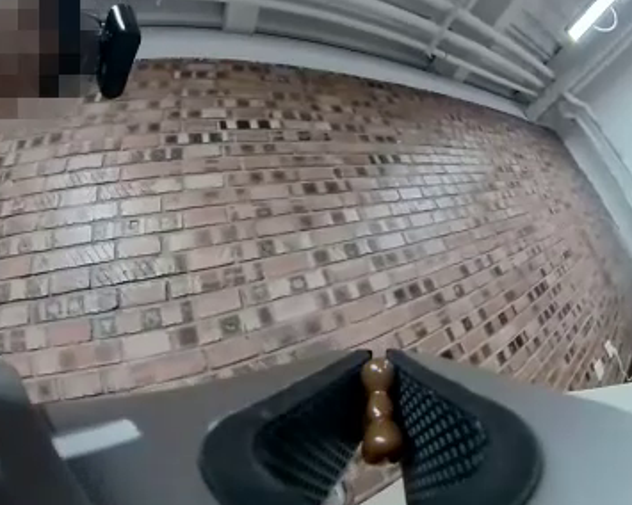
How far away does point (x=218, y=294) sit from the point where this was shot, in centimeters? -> About 67.9 centimeters
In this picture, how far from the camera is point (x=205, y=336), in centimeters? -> About 63.4 centimeters
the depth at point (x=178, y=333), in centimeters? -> About 62.0 centimeters
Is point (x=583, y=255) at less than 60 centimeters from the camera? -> No
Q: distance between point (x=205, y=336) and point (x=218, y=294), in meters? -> About 0.106 meters
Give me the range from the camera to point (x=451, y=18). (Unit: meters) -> About 1.050 meters
